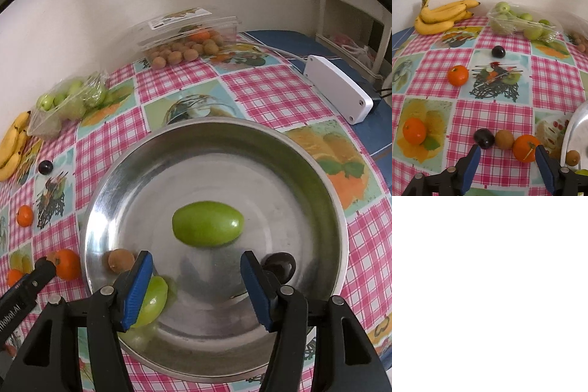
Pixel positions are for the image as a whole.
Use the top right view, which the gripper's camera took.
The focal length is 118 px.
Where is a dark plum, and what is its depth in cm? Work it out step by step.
Pixel: (483, 138)
Opposite edges: (476, 130), (492, 146)
Size in pixels = sqrt((492 - 476)**2 + (146 - 130)**2) = 23 px
Real size ~ 2.8 cm
Distance from the camera = focal length * real size / size in pixels = 118 * 2.8 / 23 = 14.4 cm
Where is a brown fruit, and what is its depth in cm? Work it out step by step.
Pixel: (504, 139)
Opposite edges: (494, 139), (514, 139)
Size in pixels = 514 - 494 = 20 px
Real size ~ 2.5 cm
Distance from the camera = focal length * real size / size in pixels = 118 * 2.5 / 20 = 14.8 cm
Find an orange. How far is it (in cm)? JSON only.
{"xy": [526, 147], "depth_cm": 13.6}
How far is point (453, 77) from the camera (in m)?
0.165
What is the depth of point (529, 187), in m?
0.146
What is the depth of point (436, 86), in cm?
18.3
